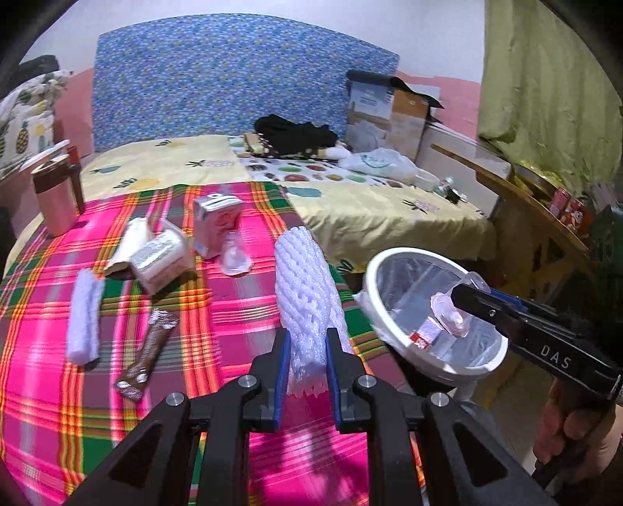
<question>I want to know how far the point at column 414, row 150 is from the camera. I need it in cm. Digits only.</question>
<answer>121.6</answer>
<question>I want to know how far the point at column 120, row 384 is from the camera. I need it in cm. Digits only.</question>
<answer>13.4</answer>
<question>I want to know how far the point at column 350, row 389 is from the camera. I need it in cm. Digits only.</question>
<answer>7.5</answer>
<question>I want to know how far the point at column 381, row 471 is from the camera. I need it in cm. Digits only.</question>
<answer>4.1</answer>
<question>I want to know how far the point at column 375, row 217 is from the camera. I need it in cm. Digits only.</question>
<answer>68.3</answer>
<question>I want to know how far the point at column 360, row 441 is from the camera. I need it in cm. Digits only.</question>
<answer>15.0</answer>
